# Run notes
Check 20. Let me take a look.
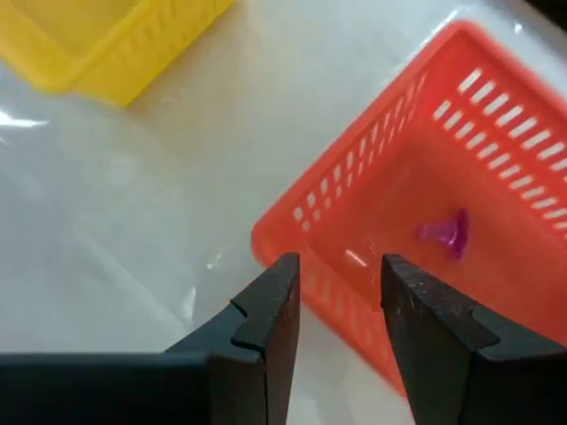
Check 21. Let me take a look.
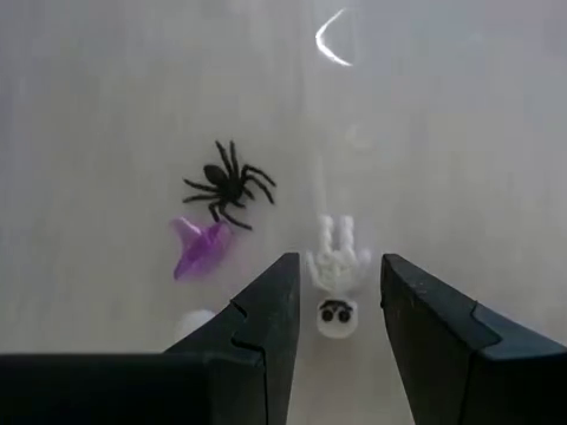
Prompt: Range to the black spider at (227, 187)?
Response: 133 mm

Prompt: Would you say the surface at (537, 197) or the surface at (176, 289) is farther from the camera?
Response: The surface at (176, 289)

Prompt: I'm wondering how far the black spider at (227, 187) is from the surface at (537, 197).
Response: 97 mm

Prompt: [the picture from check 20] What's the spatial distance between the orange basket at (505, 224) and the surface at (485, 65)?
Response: 79 mm

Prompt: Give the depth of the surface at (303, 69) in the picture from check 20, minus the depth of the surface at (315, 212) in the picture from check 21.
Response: 69 mm

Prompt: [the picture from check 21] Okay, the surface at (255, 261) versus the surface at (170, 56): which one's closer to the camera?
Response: The surface at (255, 261)

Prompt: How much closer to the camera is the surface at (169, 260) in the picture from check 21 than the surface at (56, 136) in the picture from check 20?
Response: 59 mm

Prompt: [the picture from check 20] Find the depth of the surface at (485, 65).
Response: 136 mm

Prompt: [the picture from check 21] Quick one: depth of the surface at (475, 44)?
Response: 123 mm

